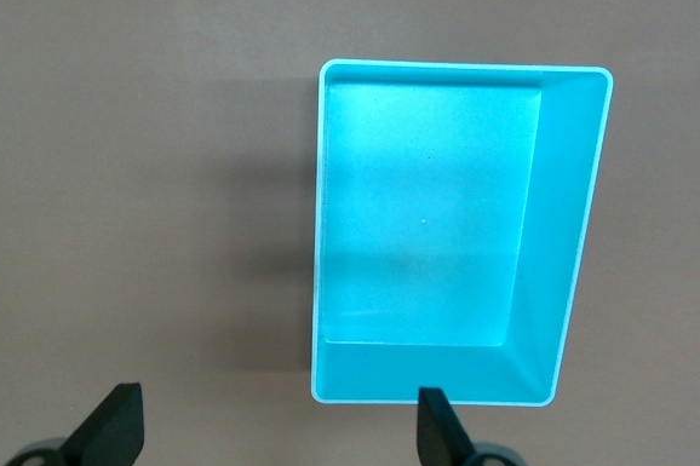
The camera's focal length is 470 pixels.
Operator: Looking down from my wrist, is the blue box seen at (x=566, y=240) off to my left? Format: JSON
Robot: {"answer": false}
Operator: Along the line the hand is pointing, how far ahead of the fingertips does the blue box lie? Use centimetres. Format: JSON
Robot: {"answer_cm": 27.4}
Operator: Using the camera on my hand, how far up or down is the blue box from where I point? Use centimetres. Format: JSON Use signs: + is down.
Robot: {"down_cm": -1.7}
